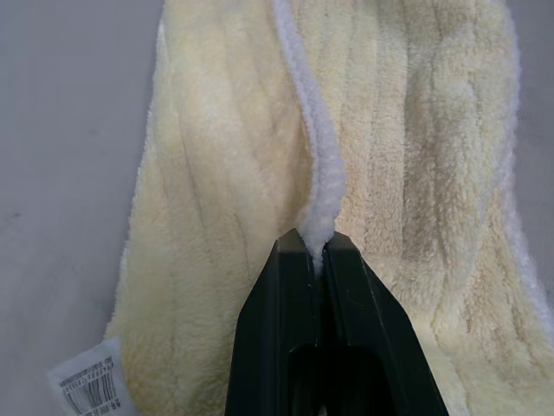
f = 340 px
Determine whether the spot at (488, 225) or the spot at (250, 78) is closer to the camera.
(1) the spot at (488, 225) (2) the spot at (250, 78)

(1)

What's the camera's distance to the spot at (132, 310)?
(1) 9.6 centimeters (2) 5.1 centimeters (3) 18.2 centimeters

(1)

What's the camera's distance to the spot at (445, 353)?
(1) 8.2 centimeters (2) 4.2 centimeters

(1)

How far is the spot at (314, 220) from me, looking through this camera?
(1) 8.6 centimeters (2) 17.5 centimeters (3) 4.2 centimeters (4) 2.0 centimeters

(1)

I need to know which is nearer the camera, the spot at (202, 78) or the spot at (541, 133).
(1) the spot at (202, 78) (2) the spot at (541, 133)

(2)

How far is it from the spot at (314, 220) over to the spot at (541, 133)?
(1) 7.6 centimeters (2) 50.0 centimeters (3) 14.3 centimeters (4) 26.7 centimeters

(1)

